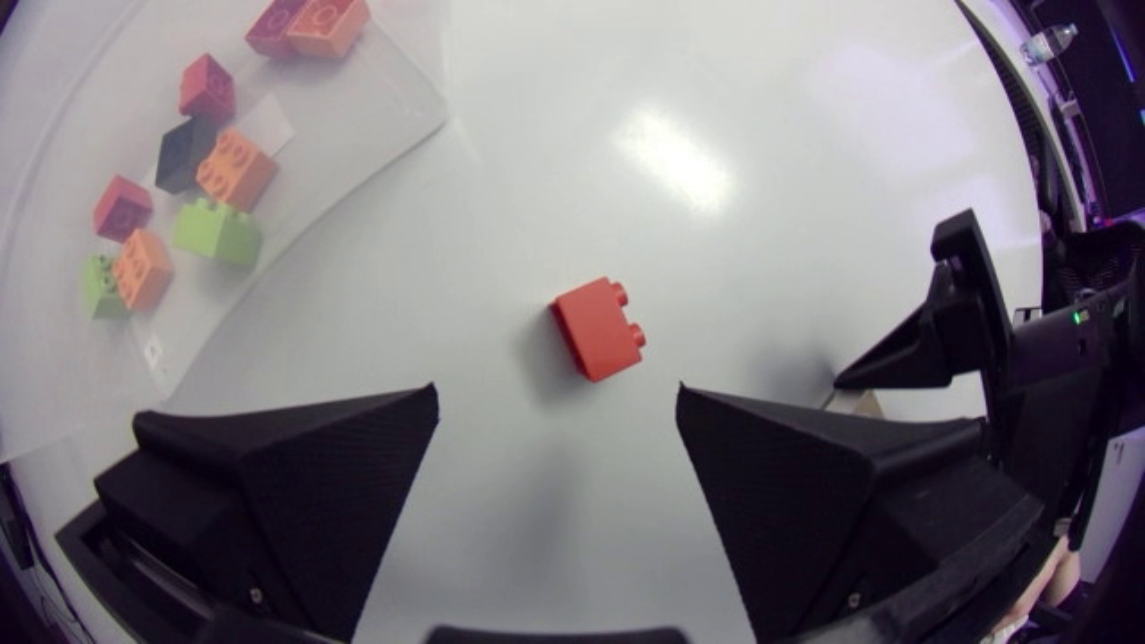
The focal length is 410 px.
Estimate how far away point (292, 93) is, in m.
0.08
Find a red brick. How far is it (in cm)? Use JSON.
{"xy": [600, 331], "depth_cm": 13.3}
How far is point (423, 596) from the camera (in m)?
0.15
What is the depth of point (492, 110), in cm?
17.0
